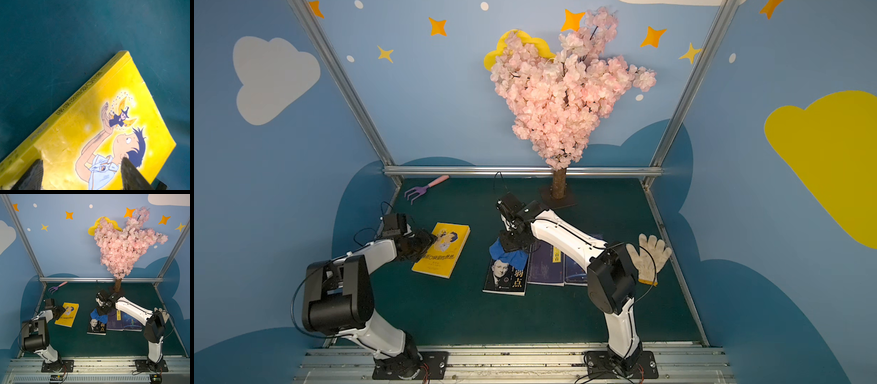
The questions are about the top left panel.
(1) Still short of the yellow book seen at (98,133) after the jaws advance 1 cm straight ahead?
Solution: yes
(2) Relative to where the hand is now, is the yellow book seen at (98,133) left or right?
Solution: For the yellow book seen at (98,133), it's right.
